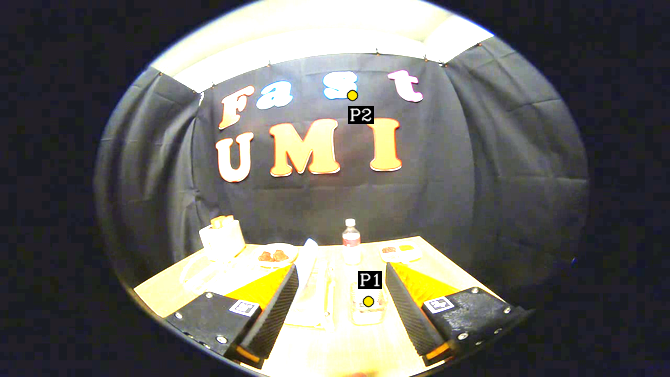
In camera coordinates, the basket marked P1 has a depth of 28 cm.
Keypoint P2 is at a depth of 75 cm.
